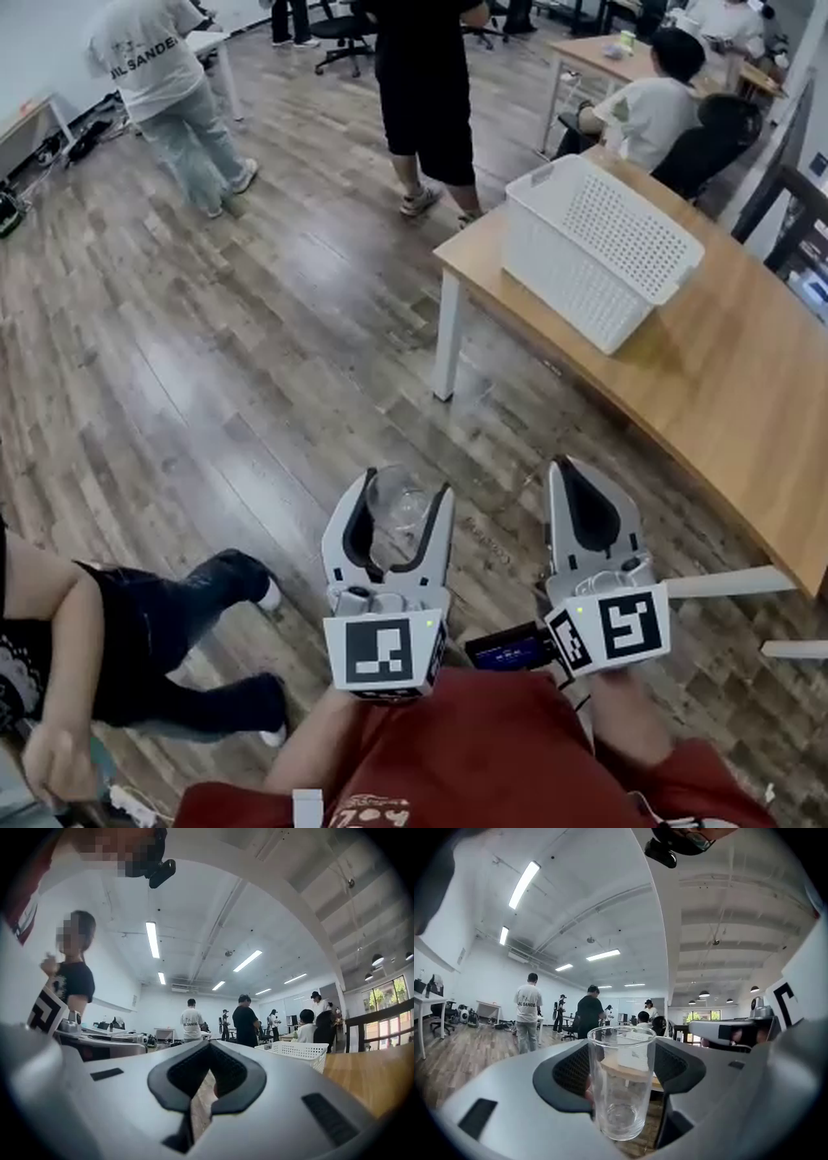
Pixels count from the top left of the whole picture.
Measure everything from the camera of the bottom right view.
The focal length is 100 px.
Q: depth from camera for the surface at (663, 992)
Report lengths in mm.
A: 5717 millimeters
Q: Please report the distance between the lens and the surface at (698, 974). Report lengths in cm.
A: 456.9 centimeters
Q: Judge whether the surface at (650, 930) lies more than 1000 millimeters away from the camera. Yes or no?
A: Yes
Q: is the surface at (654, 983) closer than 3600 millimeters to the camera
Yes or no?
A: No
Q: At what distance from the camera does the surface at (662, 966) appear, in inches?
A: 178.7 inches
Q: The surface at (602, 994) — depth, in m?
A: 6.812 meters
